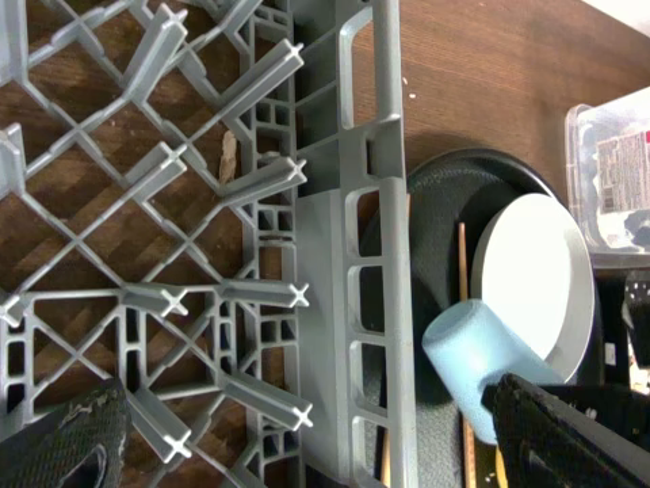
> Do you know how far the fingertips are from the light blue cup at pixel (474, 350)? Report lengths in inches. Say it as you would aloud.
ten inches
